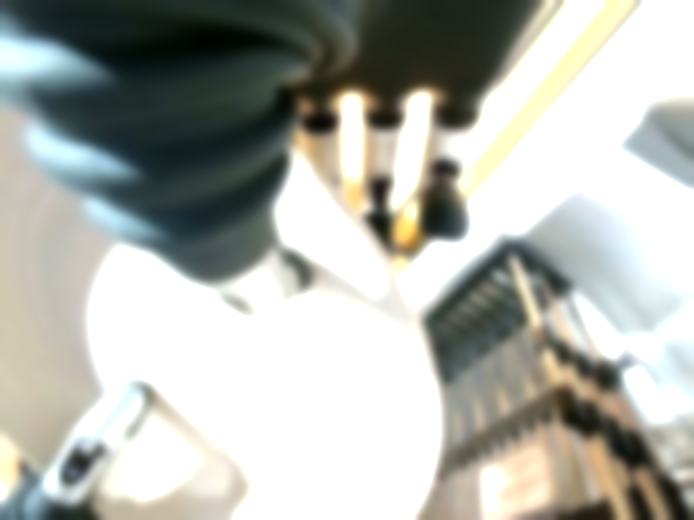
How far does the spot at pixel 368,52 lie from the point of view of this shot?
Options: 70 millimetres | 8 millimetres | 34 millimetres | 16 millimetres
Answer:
70 millimetres
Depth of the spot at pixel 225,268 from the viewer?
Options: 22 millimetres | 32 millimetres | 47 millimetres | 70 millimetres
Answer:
70 millimetres
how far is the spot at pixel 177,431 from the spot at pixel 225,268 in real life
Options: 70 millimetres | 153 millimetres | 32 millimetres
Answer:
153 millimetres
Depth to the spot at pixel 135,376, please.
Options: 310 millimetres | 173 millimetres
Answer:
173 millimetres
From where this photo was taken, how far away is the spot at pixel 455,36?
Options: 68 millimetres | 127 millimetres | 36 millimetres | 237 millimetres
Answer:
68 millimetres
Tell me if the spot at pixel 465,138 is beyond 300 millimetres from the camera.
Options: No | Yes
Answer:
No
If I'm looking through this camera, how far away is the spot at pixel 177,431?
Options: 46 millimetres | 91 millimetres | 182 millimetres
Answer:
182 millimetres
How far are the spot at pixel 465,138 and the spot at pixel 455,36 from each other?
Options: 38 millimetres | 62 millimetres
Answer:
62 millimetres
